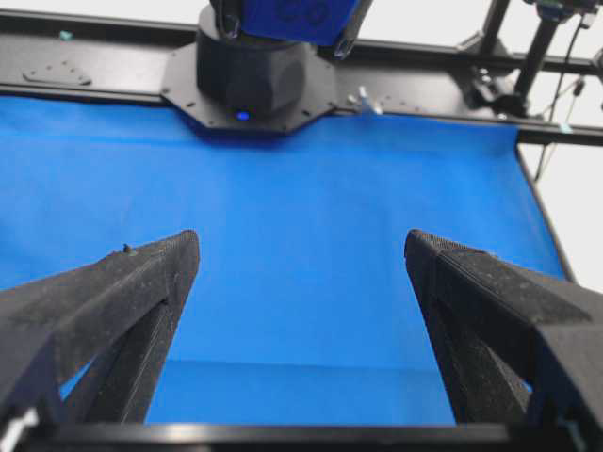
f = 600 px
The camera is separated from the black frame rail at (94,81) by 710 mm.
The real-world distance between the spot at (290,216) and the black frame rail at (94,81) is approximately 310 mm.
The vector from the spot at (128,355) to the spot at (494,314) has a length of 79 mm.
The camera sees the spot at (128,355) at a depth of 134 mm.
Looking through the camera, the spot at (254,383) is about 455 mm away.
